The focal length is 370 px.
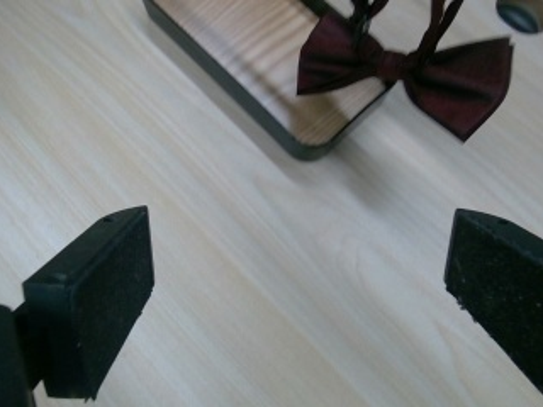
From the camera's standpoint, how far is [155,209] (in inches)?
10.16

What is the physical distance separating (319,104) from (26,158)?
21.8 centimetres

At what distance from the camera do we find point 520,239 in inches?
3.05

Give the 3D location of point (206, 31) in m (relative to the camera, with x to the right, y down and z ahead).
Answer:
(-0.051, -0.135, 0.288)

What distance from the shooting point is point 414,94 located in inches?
7.91

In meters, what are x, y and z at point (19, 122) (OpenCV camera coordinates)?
(-0.189, -0.060, 0.272)

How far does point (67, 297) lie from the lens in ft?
0.202

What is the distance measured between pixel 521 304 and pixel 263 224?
0.192 metres

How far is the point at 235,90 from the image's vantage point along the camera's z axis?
0.271 m

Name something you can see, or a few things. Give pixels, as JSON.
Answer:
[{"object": "dark red bow tie", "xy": [408, 72]}]

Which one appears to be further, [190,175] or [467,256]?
[190,175]

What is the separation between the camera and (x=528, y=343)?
0.238 feet

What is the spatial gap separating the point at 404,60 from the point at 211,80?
14.9 centimetres

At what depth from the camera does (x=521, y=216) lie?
267 millimetres

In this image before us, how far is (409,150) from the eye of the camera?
278 millimetres

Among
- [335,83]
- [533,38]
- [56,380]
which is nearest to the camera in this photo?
[56,380]

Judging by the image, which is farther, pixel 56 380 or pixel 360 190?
pixel 360 190

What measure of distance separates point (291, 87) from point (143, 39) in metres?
0.127
